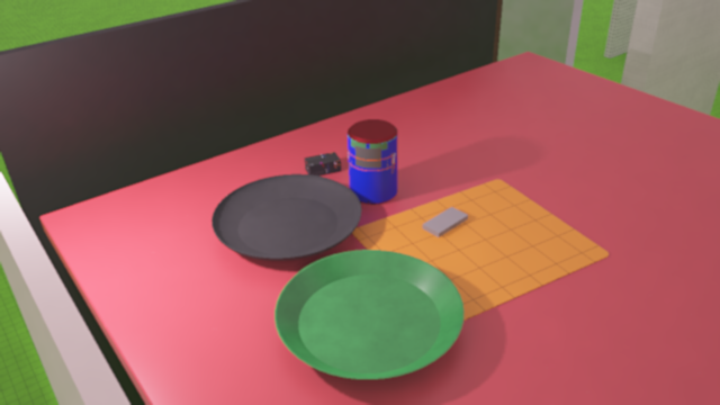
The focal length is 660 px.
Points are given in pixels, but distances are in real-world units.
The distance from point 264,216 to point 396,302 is 26.6 cm.
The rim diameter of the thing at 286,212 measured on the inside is 20.9 cm.
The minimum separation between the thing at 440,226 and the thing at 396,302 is 8.5 cm.
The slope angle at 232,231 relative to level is 19 deg.
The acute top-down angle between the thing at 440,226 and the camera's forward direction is 48 deg.
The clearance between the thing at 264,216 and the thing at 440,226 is 8.8 cm.
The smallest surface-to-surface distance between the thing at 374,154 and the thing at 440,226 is 8.3 cm.
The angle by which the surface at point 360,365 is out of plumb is 90 deg.
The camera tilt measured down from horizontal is 33 deg.
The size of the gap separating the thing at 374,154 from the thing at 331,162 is 4.7 cm.
